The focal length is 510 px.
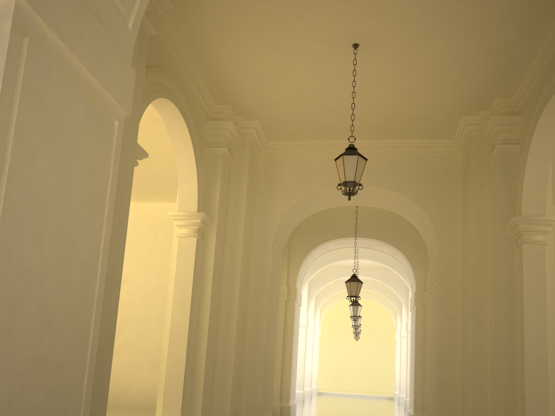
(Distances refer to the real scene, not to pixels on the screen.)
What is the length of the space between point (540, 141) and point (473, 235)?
7.11 feet

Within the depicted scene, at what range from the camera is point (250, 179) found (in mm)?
11117

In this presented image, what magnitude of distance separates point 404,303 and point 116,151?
21.2 metres

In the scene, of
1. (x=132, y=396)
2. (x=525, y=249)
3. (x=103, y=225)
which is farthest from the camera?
(x=132, y=396)

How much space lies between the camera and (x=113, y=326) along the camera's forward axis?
5669 mm

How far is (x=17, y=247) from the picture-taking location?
3024mm

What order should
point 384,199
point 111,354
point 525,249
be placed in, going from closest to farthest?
point 111,354
point 525,249
point 384,199

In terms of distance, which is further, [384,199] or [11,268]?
[384,199]

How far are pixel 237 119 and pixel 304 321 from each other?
15.1 meters

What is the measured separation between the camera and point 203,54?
29.2 ft

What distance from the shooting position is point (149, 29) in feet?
22.4

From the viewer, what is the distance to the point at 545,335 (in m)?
7.90

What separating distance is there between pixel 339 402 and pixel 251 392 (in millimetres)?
15065

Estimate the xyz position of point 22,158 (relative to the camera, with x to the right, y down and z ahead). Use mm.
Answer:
(-1532, -294, 3122)

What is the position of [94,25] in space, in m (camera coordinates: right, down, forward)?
(-1.34, -1.32, 3.96)

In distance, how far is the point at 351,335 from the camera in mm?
36031

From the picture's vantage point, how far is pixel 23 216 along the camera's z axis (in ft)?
10.2

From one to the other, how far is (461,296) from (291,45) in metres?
5.93

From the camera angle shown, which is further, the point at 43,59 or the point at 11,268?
the point at 43,59

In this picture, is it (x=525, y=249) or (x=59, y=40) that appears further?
(x=525, y=249)

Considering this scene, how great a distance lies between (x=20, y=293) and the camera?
3028 mm

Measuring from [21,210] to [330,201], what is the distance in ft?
32.0

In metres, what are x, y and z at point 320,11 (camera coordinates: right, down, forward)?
(0.62, -2.78, 7.73)
